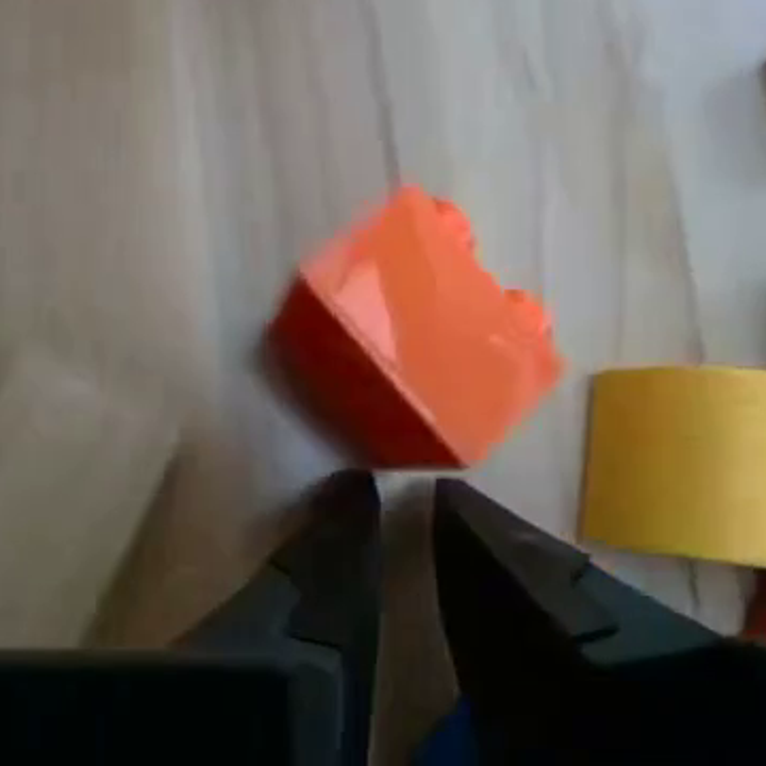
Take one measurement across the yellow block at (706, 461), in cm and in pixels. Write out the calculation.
Real size: about 2.9 cm
Opposite edges: (698, 557), (715, 367)
Apparent size = sqrt((715 - 698)^2 + (557 - 367)^2) = 191 px
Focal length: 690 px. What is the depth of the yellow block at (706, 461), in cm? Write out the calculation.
Depth = focal length * real size / apparent size = 690 * 2.9 / 191 = 10.5 cm
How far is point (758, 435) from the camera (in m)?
0.10
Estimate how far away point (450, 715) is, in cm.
10.9
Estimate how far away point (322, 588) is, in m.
0.07
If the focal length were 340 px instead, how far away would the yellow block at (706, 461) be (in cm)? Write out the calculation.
Depth = focal length * real size / apparent size = 340 * 2.9 / 191 = 5.2 cm
